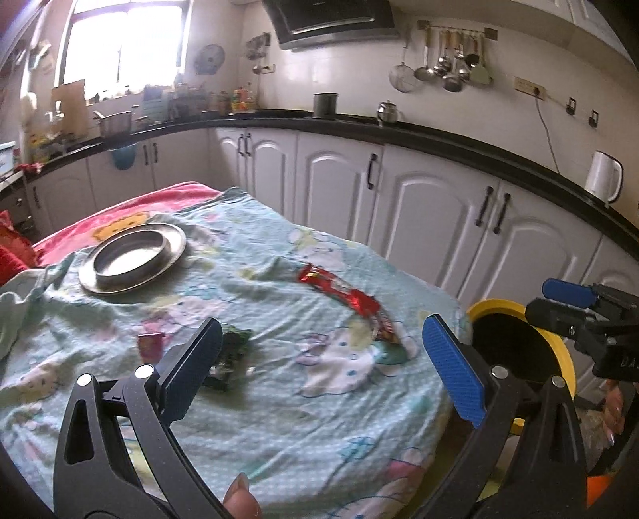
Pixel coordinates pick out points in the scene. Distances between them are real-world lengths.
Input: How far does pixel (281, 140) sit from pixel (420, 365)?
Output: About 105.8 centimeters.
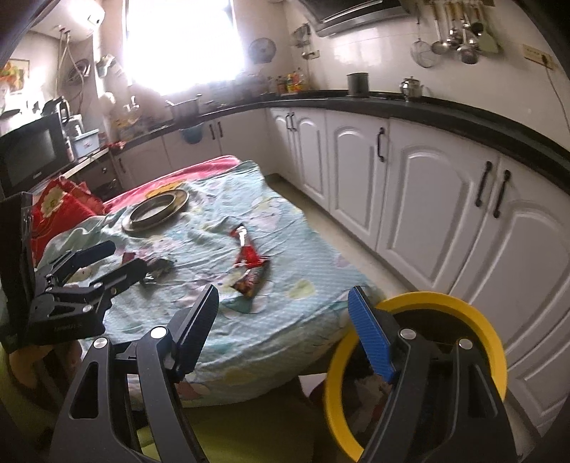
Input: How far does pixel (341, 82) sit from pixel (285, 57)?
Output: About 85.0 centimeters.
